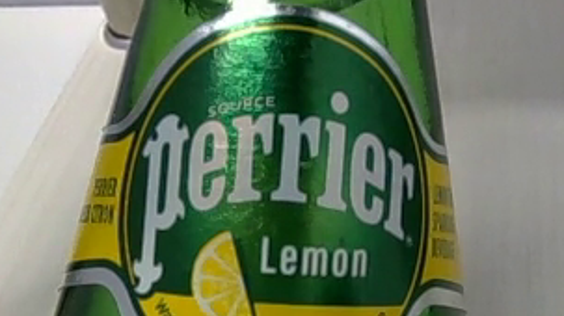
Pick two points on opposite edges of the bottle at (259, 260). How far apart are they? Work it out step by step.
Physical size ≈ 5.1 cm
Edge pixels: (75, 249), (459, 273)
Apparent size = √((459 - 75)² + (273 - 249)²) = 385 px
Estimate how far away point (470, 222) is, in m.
0.28
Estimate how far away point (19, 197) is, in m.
0.34
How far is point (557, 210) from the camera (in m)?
0.27
